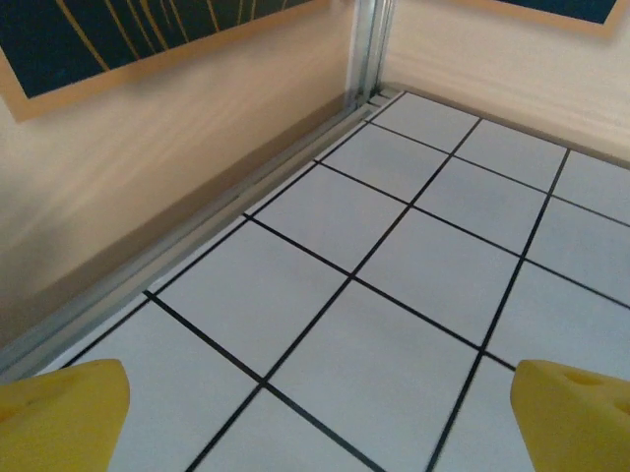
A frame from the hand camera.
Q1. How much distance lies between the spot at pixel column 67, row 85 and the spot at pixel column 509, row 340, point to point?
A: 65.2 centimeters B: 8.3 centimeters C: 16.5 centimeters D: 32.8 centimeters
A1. D

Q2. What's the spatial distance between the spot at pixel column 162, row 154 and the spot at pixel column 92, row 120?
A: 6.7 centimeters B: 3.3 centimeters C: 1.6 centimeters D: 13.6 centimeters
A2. A

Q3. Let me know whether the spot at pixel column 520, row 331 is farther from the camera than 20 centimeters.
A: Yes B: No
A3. A

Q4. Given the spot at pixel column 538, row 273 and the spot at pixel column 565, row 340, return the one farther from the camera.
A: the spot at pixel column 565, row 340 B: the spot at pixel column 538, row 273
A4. B

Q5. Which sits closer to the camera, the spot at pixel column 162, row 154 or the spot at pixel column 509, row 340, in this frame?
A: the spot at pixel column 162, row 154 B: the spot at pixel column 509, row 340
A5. B

